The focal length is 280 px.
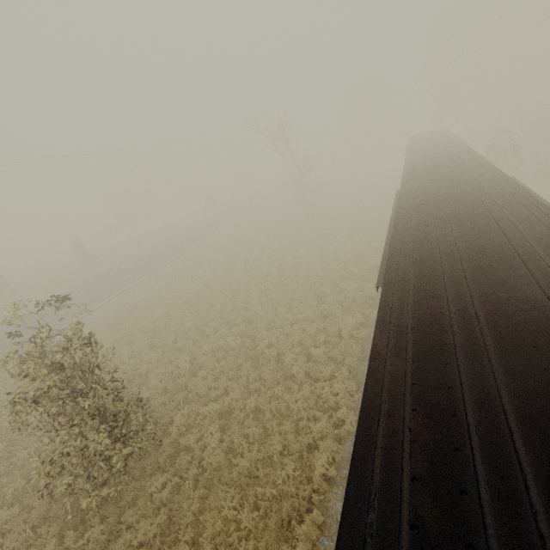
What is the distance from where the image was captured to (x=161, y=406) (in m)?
10.8

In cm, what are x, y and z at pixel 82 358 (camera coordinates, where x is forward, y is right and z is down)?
(707, -496, 216)

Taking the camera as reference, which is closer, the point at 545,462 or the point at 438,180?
the point at 545,462

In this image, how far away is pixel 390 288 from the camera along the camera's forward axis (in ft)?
16.5

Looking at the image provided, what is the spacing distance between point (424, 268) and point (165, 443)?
902 centimetres

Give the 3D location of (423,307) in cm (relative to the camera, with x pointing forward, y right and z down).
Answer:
(420, 227, 49)

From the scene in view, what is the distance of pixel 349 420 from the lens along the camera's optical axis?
762 cm

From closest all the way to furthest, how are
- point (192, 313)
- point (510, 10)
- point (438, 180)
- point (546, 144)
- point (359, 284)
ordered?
point (438, 180), point (359, 284), point (192, 313), point (546, 144), point (510, 10)

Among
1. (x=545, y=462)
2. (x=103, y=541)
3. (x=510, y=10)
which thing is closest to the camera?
(x=545, y=462)

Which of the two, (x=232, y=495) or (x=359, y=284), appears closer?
(x=232, y=495)

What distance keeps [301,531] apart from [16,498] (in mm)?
9148

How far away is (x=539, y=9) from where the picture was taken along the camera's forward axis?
1075 inches

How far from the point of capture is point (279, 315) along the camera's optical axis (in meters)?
14.3

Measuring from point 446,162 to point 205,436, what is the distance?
14.9 m

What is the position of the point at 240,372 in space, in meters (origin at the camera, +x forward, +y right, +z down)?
(11.12, -1.41, 3.95)

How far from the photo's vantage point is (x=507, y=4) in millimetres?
28969

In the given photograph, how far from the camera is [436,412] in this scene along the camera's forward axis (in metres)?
2.73

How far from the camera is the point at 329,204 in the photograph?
31.8m

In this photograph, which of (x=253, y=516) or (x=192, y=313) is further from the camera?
(x=192, y=313)

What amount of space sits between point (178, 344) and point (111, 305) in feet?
31.3

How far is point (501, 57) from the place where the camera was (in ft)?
114

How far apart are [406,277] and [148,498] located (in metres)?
9.19
